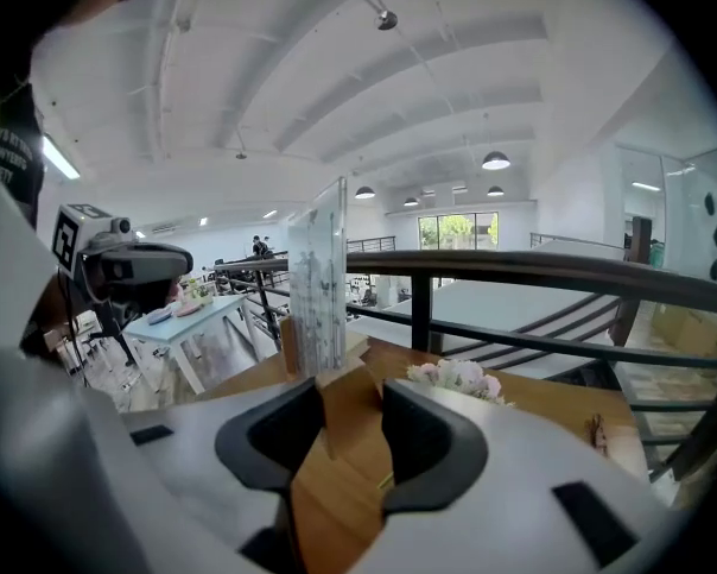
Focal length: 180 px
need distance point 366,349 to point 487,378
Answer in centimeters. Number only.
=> 34
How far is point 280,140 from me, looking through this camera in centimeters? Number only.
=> 340
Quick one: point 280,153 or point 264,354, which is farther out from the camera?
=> point 280,153
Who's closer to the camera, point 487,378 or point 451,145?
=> point 487,378
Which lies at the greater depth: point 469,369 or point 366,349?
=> point 366,349
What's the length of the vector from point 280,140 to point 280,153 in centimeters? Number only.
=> 33
